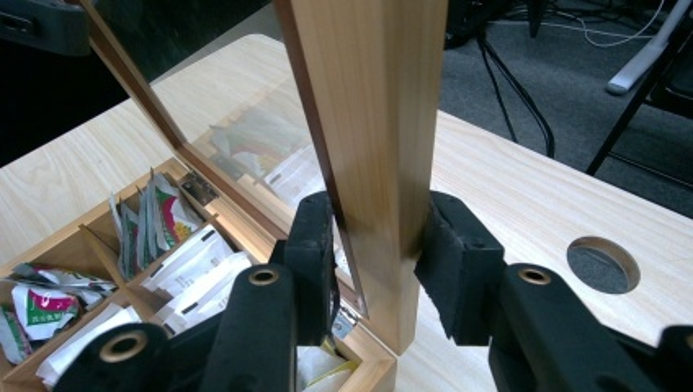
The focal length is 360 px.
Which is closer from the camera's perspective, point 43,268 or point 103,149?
point 43,268

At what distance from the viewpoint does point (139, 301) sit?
21.4 centimetres

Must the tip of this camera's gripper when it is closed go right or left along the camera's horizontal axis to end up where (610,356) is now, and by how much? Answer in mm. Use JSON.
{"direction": "right", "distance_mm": 28}

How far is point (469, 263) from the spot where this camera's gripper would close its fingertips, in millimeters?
43

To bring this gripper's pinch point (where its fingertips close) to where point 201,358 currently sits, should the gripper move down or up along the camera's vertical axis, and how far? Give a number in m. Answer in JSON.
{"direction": "down", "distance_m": 0.021}

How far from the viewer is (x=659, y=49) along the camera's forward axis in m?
1.396

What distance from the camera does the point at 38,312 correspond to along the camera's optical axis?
0.225 meters

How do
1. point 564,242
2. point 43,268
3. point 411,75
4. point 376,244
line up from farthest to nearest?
1. point 564,242
2. point 43,268
3. point 376,244
4. point 411,75

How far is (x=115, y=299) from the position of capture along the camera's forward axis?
21.3 cm

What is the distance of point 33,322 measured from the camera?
224mm

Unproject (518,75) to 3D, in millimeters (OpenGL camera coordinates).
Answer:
(710, 494, -1439)

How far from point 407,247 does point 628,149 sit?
1.402 m

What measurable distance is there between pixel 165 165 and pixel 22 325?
13.7 cm

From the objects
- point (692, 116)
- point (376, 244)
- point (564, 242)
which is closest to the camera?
point (376, 244)

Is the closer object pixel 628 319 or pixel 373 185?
pixel 373 185

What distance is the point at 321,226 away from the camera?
80 millimetres

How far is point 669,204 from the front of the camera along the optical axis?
101.3 centimetres

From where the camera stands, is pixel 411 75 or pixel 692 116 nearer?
pixel 411 75

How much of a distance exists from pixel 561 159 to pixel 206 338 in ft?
4.342

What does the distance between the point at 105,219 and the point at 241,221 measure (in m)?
0.106

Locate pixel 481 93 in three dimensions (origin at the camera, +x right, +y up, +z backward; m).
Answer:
(0.538, 0.406, -1.394)

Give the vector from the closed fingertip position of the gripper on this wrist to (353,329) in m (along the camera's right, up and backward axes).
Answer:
(-0.004, -0.062, -0.075)

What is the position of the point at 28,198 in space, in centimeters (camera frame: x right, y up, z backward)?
(-33.8, -0.2, -37.6)

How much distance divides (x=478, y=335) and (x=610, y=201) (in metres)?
0.308

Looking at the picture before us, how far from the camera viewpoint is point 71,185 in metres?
0.383

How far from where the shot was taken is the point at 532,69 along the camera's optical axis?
1.456 m

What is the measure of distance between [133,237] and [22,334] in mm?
85
